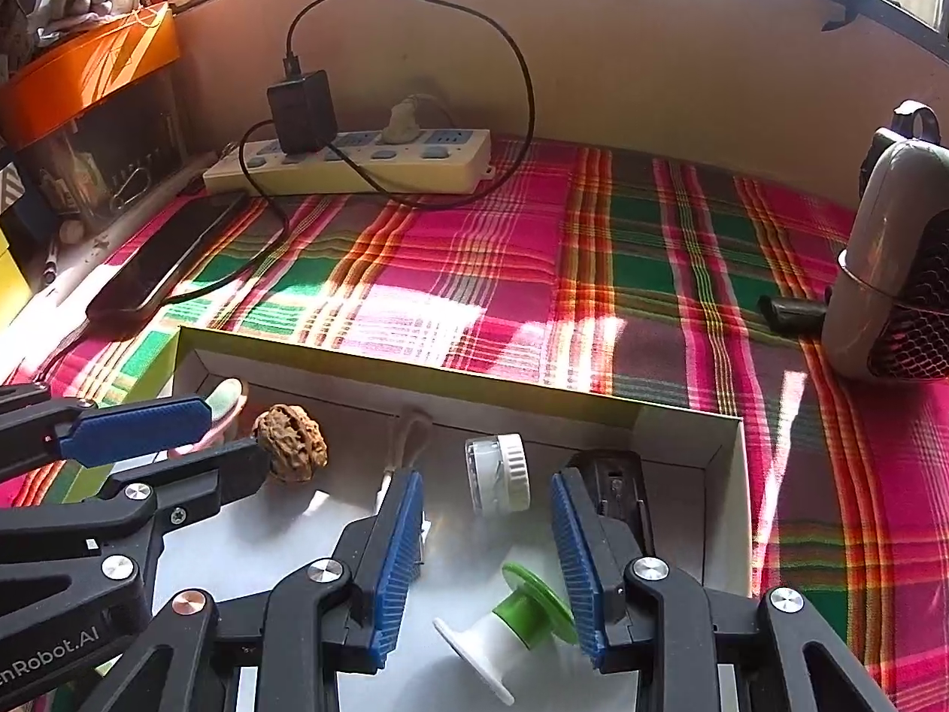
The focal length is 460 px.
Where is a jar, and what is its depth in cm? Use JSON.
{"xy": [497, 473], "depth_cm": 14.5}
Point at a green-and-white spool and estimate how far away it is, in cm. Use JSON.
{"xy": [511, 618], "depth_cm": 11.4}
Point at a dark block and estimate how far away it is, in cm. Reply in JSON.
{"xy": [617, 489], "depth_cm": 14.3}
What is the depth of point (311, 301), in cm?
24.3
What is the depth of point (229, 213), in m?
0.318
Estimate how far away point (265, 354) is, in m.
0.182
